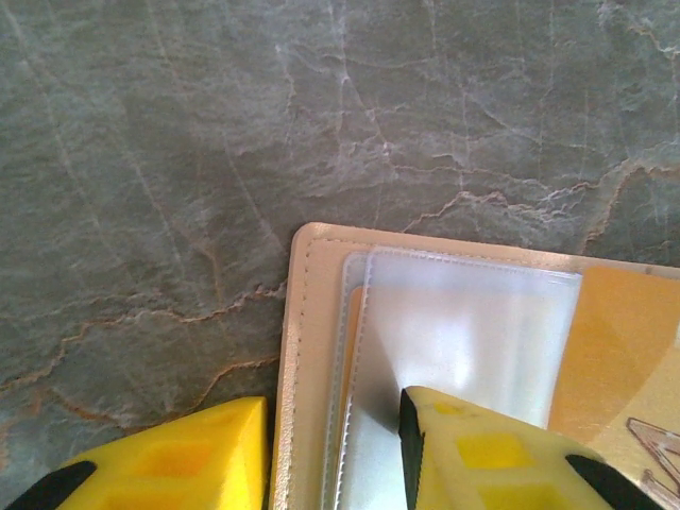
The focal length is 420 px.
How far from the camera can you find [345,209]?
0.092m

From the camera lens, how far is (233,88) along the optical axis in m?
0.082

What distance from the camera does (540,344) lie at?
0.107 m

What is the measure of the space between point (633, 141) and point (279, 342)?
0.360ft

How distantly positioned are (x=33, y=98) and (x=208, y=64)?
0.031 meters

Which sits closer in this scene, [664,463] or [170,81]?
[170,81]

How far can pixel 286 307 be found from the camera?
9.0 cm

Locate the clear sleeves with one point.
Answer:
(468, 329)

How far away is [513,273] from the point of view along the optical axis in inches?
4.09

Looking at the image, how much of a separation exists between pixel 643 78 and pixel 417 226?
7.8cm

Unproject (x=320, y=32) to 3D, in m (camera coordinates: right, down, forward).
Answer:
(-0.003, -0.046, 0.086)

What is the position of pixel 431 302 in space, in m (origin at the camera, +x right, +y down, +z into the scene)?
(0.022, 0.011, 0.097)

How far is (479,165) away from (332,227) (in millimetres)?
40

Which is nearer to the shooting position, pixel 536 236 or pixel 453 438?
pixel 453 438

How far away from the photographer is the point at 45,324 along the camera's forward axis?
0.077m

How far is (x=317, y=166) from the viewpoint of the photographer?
8.9 centimetres

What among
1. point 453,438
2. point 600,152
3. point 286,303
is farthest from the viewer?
point 600,152

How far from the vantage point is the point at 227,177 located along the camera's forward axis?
0.084m
